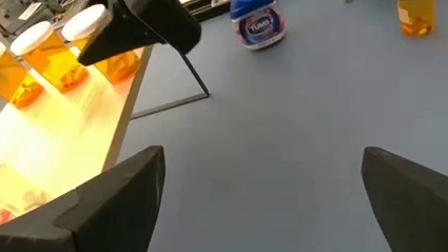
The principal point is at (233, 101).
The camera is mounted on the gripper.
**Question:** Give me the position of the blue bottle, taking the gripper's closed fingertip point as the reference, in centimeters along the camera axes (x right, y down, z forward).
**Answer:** 2.5, -13.7, 39.0

